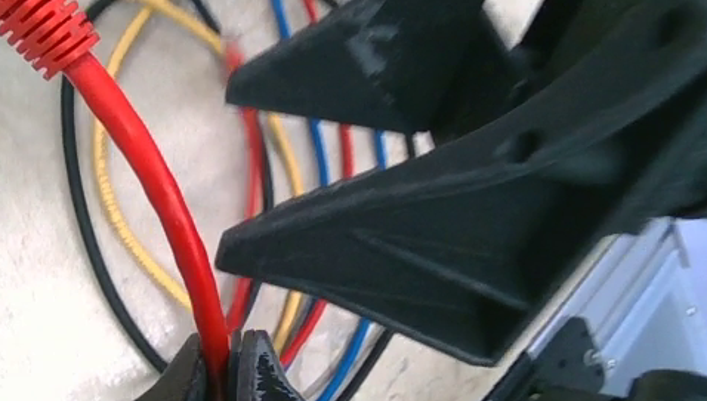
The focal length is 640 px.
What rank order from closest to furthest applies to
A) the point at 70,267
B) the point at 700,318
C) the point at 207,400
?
the point at 207,400 < the point at 70,267 < the point at 700,318

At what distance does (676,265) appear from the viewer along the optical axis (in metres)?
0.69

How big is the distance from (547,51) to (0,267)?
23.0cm

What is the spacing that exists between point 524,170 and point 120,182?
0.711 feet

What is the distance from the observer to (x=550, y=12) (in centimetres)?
20.9

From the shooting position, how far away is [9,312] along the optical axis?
25.8cm

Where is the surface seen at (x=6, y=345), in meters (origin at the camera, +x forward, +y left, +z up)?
(0.256, 0.151, -0.063)

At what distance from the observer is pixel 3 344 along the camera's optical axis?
0.26 meters

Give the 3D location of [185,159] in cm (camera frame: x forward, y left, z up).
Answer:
(32.3, 8.8, 2.1)

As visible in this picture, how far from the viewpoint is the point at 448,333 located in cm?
17.5

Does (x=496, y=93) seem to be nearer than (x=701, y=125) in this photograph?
No

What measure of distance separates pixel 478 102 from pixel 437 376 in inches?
10.82

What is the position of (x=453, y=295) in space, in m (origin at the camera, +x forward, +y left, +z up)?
(0.175, -0.026, -0.026)

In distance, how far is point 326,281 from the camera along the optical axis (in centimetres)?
16.9

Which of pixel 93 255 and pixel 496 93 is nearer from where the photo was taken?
pixel 496 93

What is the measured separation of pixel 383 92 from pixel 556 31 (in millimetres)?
60

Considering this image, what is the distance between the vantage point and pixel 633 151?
141 millimetres

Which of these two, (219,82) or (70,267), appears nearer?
(70,267)

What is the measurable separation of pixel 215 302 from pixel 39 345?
0.19 metres

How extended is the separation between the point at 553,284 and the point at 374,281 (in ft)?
0.14

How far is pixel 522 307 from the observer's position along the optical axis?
0.17 metres

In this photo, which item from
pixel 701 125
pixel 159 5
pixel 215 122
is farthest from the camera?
pixel 215 122

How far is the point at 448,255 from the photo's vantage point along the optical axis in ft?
0.54
